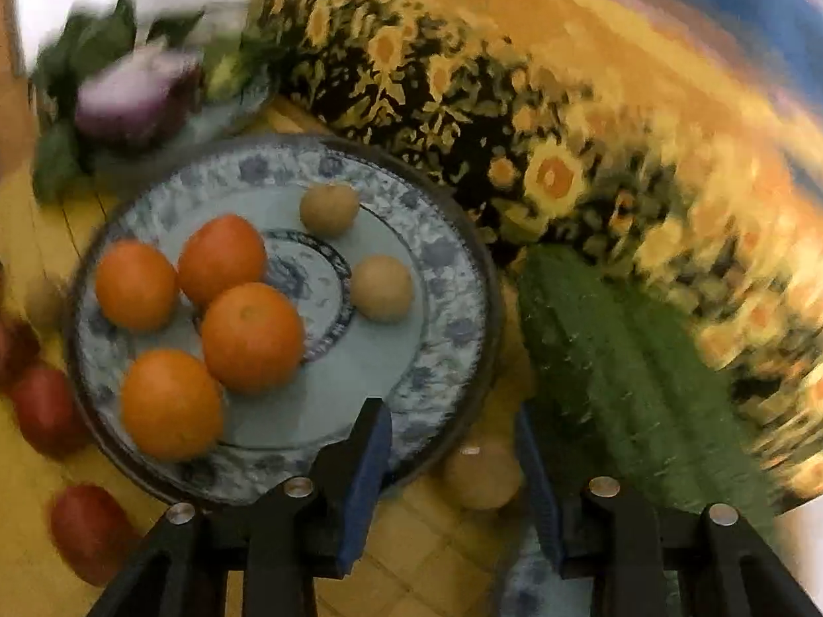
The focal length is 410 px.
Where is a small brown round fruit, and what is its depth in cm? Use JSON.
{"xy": [380, 284], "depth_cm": 14.1}
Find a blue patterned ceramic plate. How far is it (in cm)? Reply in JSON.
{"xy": [428, 364], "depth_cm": 14.7}
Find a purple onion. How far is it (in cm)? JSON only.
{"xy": [137, 102], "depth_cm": 12.5}
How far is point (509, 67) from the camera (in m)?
0.15
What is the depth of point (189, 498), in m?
0.09
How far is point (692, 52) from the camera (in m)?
0.10
